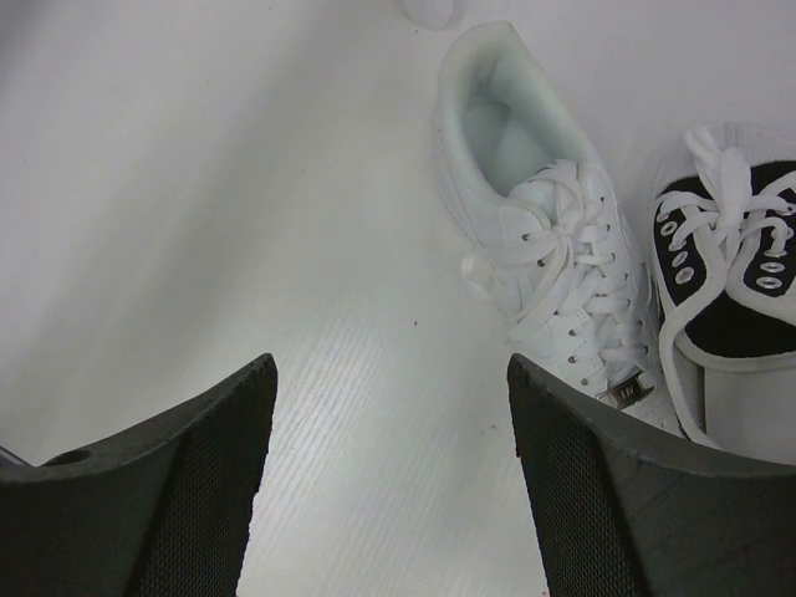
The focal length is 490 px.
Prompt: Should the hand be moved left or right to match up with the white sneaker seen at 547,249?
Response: Hmm, right.

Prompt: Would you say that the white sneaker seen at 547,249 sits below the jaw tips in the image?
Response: No.

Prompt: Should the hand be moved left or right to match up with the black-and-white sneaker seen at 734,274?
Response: Hmm, right.

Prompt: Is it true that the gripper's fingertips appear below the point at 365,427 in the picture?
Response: No.

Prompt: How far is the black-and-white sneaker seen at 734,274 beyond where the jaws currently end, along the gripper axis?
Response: About 6.7 centimeters, forward only.

